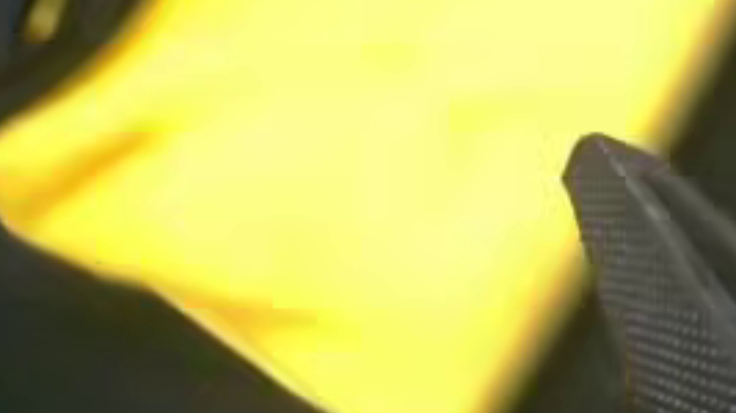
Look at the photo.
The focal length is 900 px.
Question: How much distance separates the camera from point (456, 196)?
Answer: Somewhere near 194 mm.

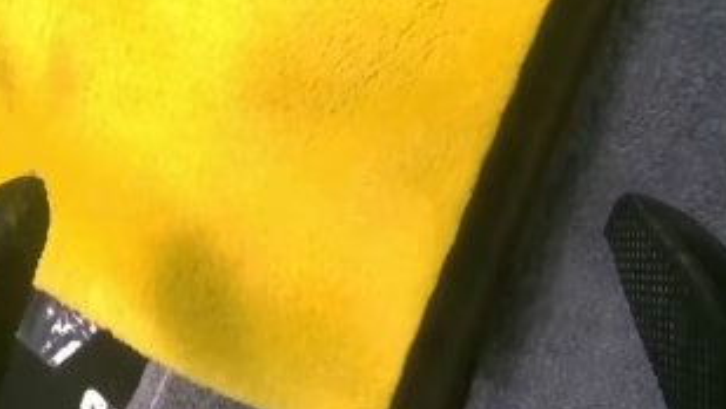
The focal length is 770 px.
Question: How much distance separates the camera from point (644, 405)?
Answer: Somewhere near 142 mm.

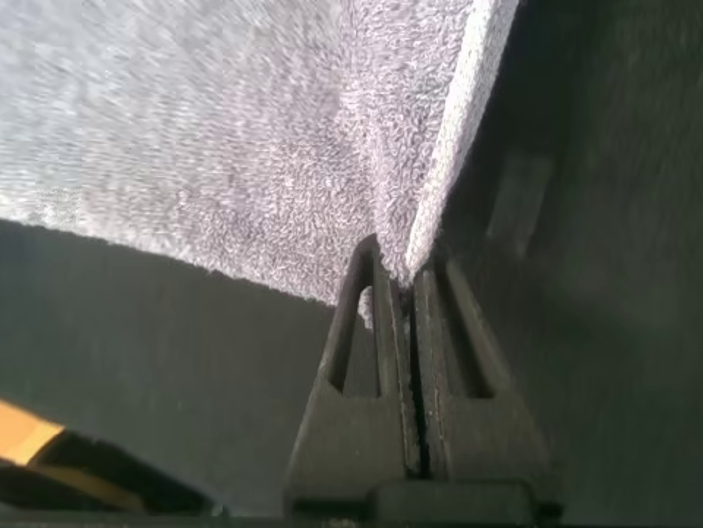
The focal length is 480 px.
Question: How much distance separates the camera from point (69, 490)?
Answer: Somewhere near 346 mm.

